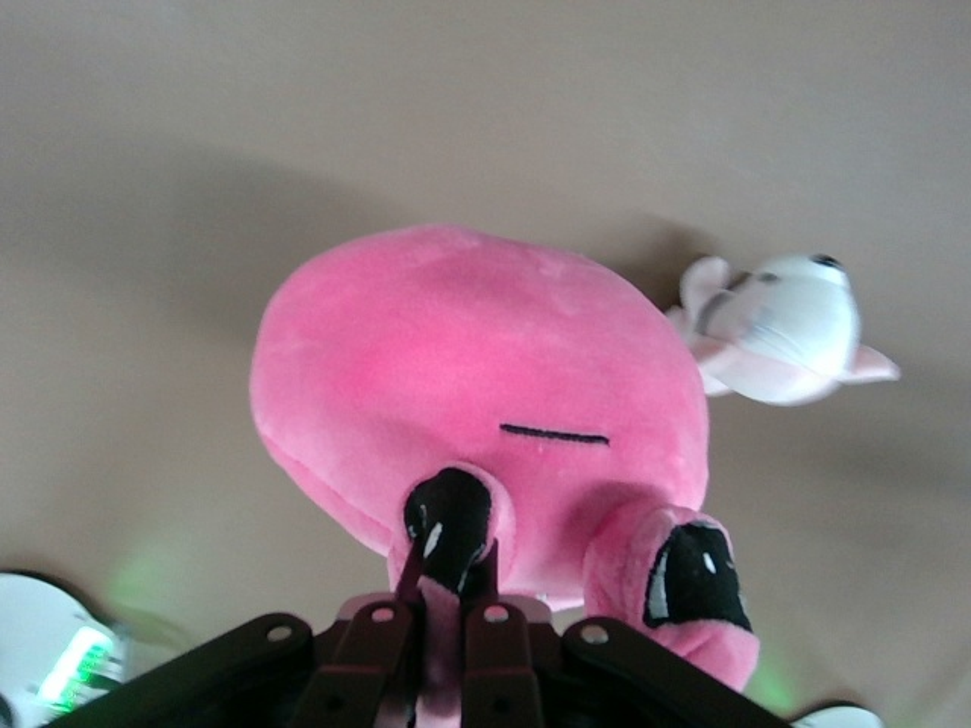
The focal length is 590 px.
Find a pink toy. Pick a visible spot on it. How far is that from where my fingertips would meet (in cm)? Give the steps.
Where the fingertips would meet: at (453, 592), depth ≈ 16.4 cm
Pink toy: at (440, 367), depth ≈ 18.1 cm
Ahead = object depth − fingertip depth = 18.1 − 16.4 = 1.7 cm
Right of the fingertips ≈ -0.5 cm
Down from the fingertips ≈ -6.3 cm
Straight-line distance = √(ahead² + right² + down²) = √(1.7² + (-0.5)² + (-6.3)²) = 6.5 cm
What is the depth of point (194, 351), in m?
0.538
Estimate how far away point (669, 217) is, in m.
0.522
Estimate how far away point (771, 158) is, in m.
0.507
